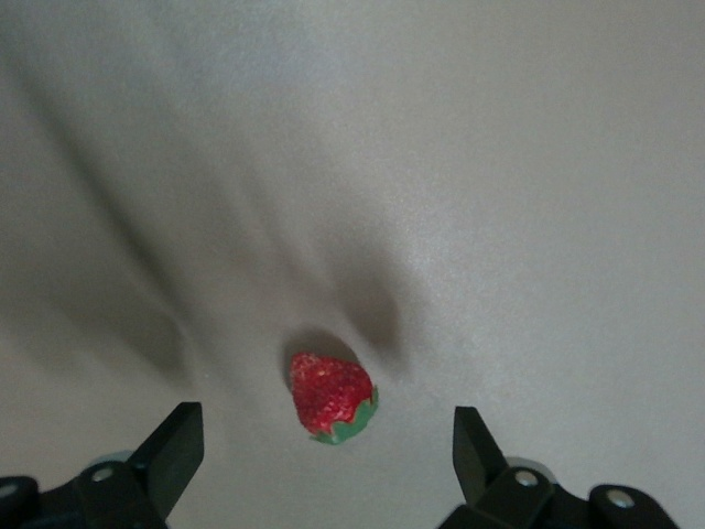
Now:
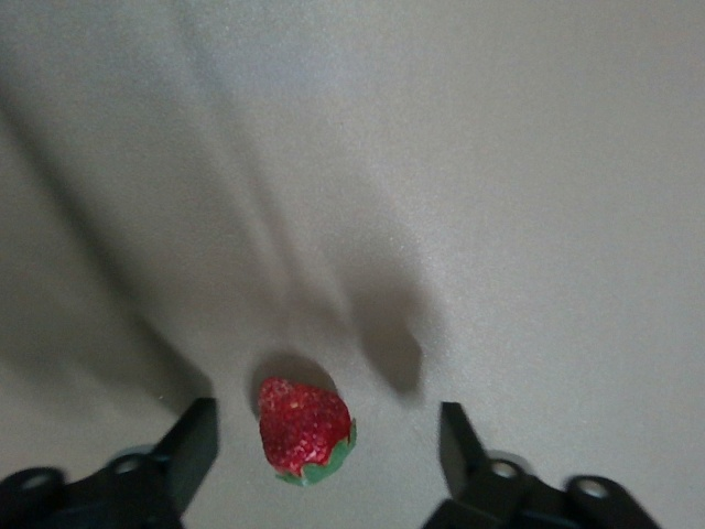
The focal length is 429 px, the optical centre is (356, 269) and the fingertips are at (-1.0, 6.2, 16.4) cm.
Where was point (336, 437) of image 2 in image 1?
[360, 398]
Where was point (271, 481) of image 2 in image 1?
[306, 443]
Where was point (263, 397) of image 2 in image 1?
[294, 369]
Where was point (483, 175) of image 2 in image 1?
[475, 161]
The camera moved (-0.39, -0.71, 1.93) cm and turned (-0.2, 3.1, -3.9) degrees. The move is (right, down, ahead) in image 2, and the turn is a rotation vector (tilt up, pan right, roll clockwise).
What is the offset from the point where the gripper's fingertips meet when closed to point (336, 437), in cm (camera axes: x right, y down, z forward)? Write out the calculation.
Match in image 1: (360, 398)
Lens distortion: small
Without the rotation = (360, 398) rotated by (0.2, -3.1, 3.9) degrees = (328, 396)
Shift in y = 396 - 437 = -41 px
Pixels from centre = 396 - 269 = 127 px
Depth = (focal length · move down - pixels from centre · move ahead) / shift = (429 · (-0.71) - 127 · 1.93) / (-41) = (-304.59 - 245.11) / (-41) = -549.7 / (-41) = 13.4 cm
Right of the camera = (x - centre x) · depth / focal length = (336 - 356) · 13.4 / 429 = -0.6 cm
Down from the camera = (y - centre y) · depth / focal length = (437 - 269) · 13.4 / 429 = 5.2 cm
Offset = (right, down, depth) - fingertips = (-0.6, 5.2, 13.4) - (-1.0, 6.2, 16.4) = (0.4, -1.0, -3.0) cm
Would the fingertips close on that exact spot? maybe
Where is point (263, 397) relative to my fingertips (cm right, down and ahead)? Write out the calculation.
Match in image 1: (294, 369)
Lens distortion: small
Without the rotation = (294, 369) rotated by (0.2, -3.1, 3.9) degrees = (263, 363)
Shift in y = 363 - 397 = -34 px
Pixels from centre = 363 - 269 = 94 px
Depth = (focal length · move down - pixels from centre · move ahead) / shift = (429 · (-0.71) - 94 · 1.93) / (-34) = (-304.59 - 181.42) / (-34) = -486.01 / (-34) = 14.3 cm
Right of the camera = (x - centre x) · depth / focal length = (263 - 356) · 14.3 / 429 = -3.1 cm
Down from the camera = (y - centre y) · depth / focal length = (397 - 269) · 14.3 / 429 = 4.3 cm
Offset = (right, down, depth) - fingertips = (-3.1, 4.3, 14.3) - (-1.0, 6.2, 16.4) = (-2.1, -1.9, -2.1) cm
Would the fingertips close on that exact spot? no
